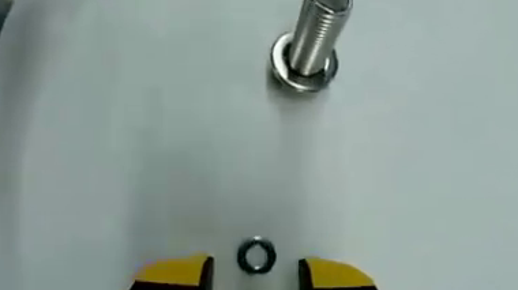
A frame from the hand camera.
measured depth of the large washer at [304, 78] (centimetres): 14.1
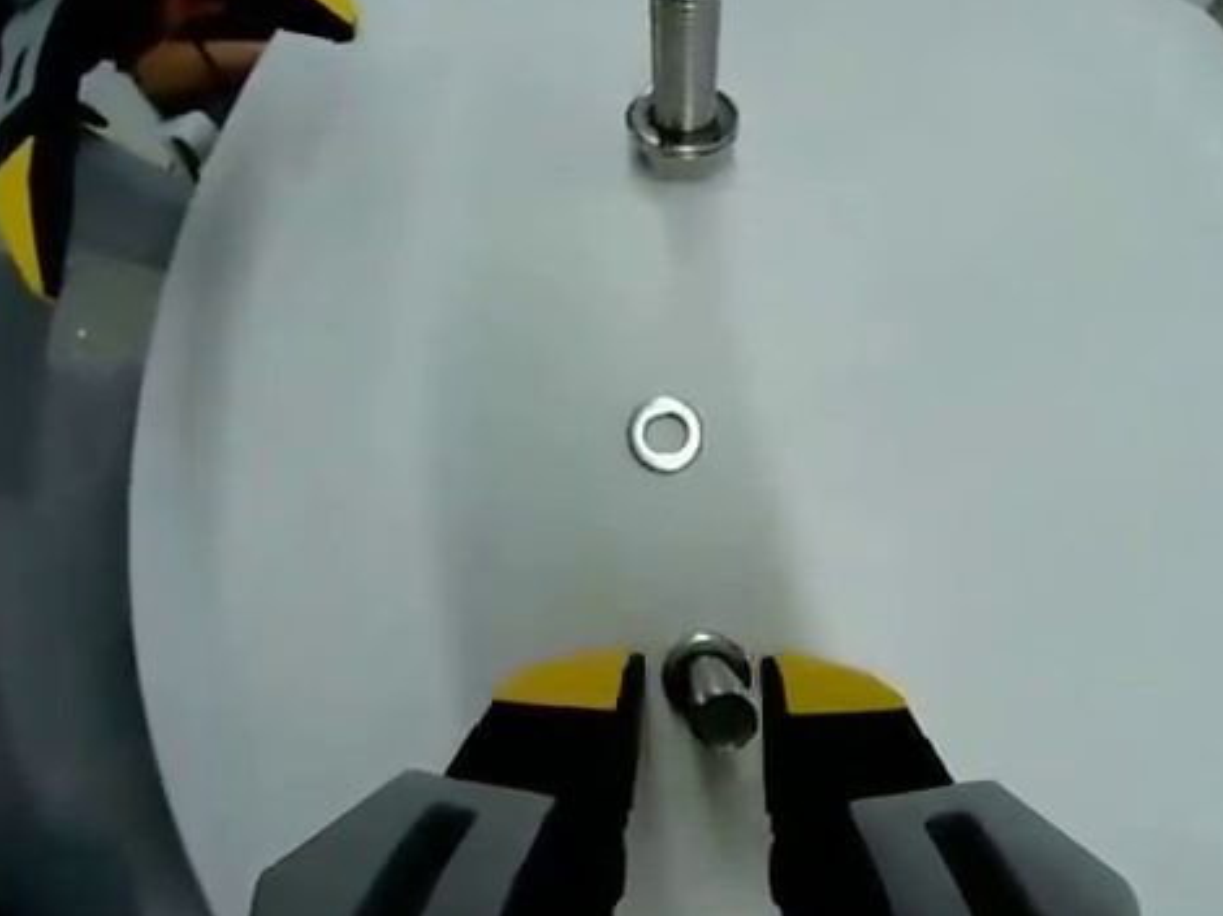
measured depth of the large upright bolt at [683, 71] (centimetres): 13.3
